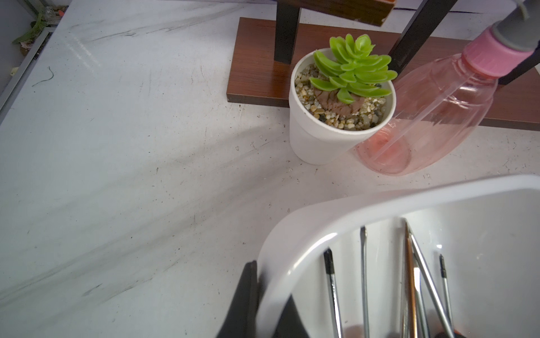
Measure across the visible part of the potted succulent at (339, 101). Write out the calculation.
Actual size ≈ 9.1 cm
Edges: (307, 54), (366, 139)
Apparent size = √((366 − 307)² + (139 − 54)²) = 103 px
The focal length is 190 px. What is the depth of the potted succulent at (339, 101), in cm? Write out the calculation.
Depth = focal length × actual size ÷ apparent size = 190 × 9.1 ÷ 103 = 16.8 cm
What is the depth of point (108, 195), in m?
0.212
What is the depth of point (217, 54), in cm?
30.0
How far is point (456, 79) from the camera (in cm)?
14.5
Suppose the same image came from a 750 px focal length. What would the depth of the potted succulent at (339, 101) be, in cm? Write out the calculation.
Depth = focal length × actual size ÷ apparent size = 750 × 9.1 ÷ 103 = 66.3 cm
